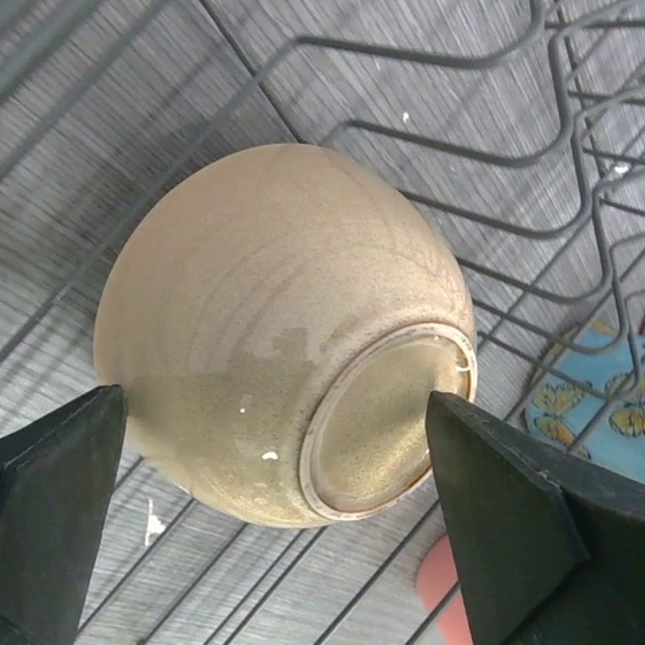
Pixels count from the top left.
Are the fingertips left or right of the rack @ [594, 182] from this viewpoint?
left

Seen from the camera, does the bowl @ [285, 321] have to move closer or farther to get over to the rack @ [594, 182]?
farther

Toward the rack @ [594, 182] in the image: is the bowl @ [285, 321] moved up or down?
up

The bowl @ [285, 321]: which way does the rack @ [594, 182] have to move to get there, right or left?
left

